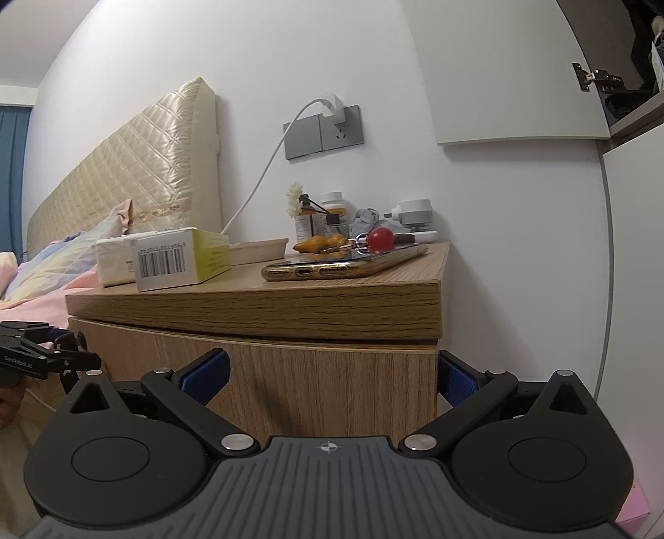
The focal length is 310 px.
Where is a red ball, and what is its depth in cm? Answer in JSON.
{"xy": [381, 238], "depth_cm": 37.7}
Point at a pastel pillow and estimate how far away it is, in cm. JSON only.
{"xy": [74, 259], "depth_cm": 53.0}
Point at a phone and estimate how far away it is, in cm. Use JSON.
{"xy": [347, 264], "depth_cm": 15.4}
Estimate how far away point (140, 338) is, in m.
0.186
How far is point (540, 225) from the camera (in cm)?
46.1
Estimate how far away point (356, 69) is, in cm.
54.4
